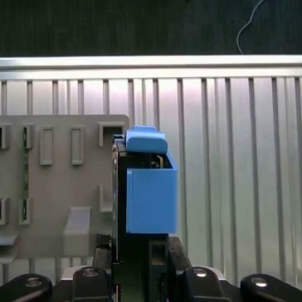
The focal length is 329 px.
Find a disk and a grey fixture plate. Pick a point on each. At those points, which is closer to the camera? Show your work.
Disk: pixel (147, 185), depth ≈ 12.2 cm
Grey fixture plate: pixel (57, 188), depth ≈ 49.8 cm
Comparison: 12.2 < 49.8
Closer to the camera: disk
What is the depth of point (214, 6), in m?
1.382
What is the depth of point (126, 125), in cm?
50.8
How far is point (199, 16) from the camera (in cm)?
137.5
